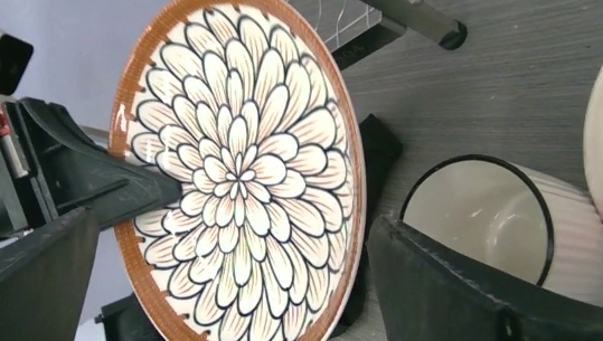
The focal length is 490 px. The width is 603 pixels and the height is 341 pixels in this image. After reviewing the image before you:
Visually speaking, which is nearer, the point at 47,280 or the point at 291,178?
the point at 47,280

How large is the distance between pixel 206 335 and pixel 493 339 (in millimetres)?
215

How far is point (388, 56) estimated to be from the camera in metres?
0.460

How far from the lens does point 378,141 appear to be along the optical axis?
0.412 meters

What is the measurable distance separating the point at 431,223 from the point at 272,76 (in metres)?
0.134

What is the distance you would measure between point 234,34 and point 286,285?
0.130m

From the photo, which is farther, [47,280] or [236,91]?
[236,91]

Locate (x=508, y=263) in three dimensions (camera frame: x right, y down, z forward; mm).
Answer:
(138, 63, 345)

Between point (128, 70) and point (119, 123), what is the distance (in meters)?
0.036

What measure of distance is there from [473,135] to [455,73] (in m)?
0.056

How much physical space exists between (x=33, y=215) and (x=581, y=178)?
0.344m

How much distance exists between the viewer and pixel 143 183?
303mm

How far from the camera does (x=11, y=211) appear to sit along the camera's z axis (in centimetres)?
28.1

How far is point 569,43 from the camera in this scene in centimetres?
33.8

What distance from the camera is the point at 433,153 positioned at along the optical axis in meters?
0.405

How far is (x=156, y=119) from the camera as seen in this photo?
297mm

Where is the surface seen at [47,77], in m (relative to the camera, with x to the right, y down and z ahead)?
(-0.392, -0.144, 0.703)

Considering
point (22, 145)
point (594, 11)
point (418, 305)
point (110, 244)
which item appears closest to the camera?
point (418, 305)

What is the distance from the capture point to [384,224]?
14.2 cm

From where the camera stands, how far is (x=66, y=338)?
0.119 meters

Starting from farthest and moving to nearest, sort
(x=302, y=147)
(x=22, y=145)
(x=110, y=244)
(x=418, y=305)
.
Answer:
(x=110, y=244), (x=22, y=145), (x=302, y=147), (x=418, y=305)

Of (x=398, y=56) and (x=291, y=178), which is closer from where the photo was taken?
(x=291, y=178)

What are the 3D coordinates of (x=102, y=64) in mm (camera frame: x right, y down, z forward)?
(-324, -173, 751)
